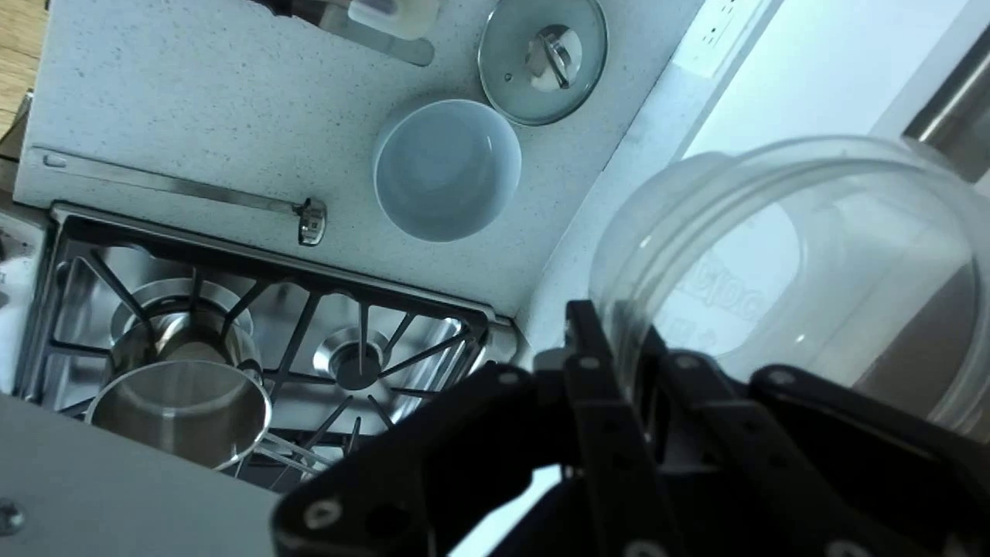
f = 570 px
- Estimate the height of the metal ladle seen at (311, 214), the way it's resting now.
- About 4.1 centimetres
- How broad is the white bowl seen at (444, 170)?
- About 17.9 centimetres
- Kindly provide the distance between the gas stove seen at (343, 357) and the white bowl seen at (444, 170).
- About 30.7 centimetres
